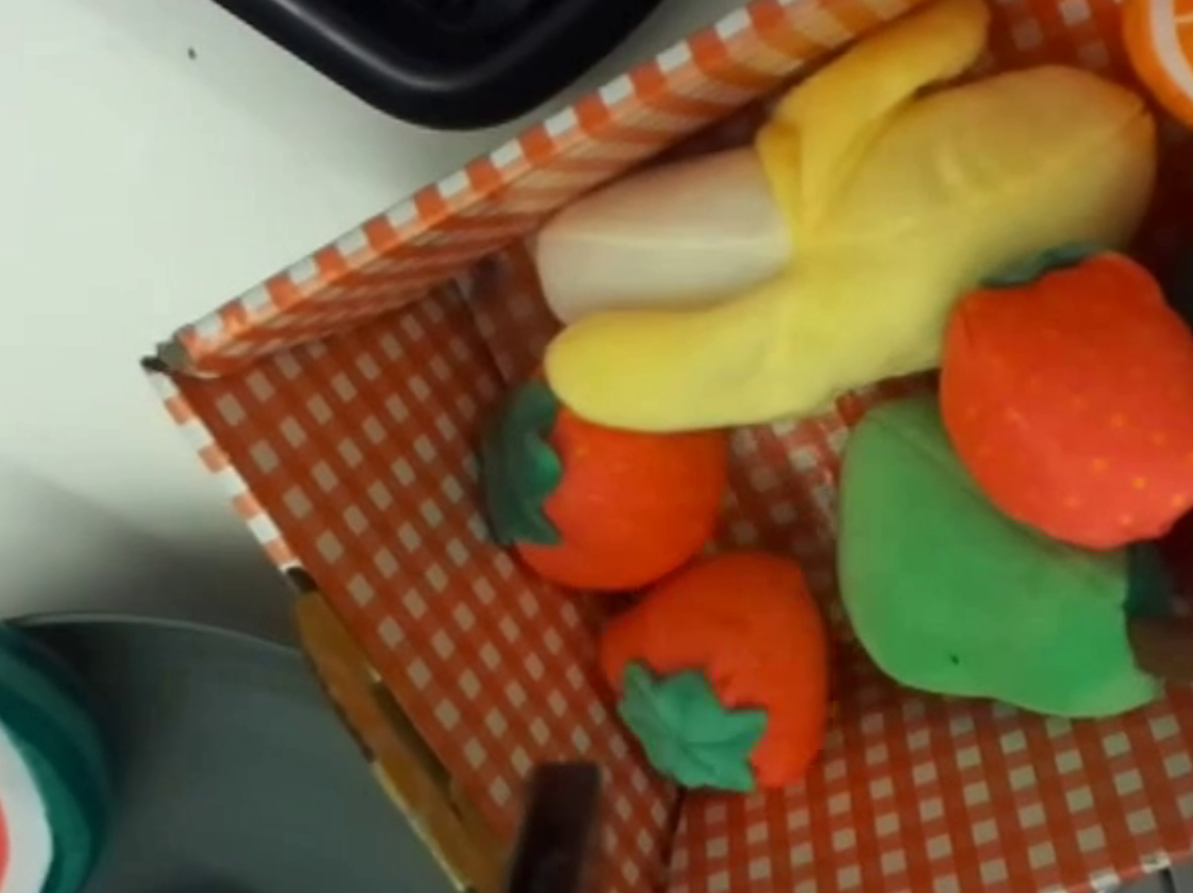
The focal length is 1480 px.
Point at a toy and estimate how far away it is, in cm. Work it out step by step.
Position in the image: (959, 178)
Edges: (578, 411), (1093, 75)
Apparent size = √((1093 - 578)² + (411 - 75)²) = 615 px
Actual size ≈ 12.0 cm
Distance from the camera = focal length · actual size / apparent size = 1480 · 12.0 / 615 = 28.9 cm
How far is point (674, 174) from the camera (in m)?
0.289
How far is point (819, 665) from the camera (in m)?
0.343
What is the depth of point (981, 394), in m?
0.273
